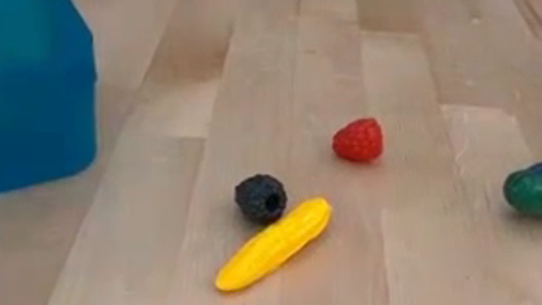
> In this image, is the dark berry narrower than 5 centimetres?
Yep.
